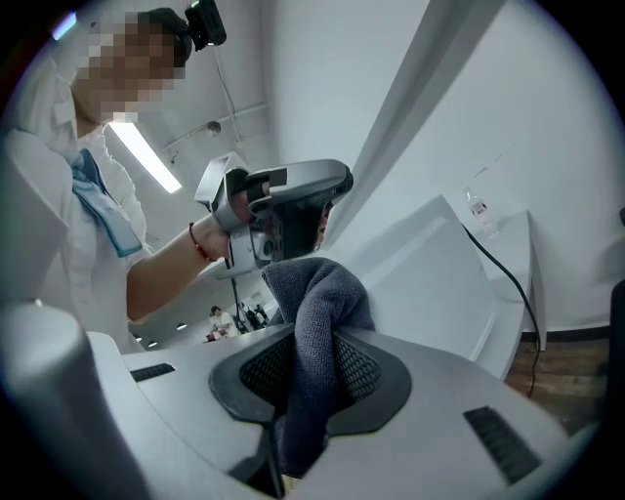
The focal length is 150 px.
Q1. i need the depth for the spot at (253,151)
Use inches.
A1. approx. 79.2 in

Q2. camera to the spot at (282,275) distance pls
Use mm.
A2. approx. 109 mm

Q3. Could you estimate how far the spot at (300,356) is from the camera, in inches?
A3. approx. 3.2 in

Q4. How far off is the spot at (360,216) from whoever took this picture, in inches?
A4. approx. 52.6 in

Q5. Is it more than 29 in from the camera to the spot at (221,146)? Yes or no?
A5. yes

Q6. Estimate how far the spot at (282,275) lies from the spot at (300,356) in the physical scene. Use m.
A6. approx. 0.057 m

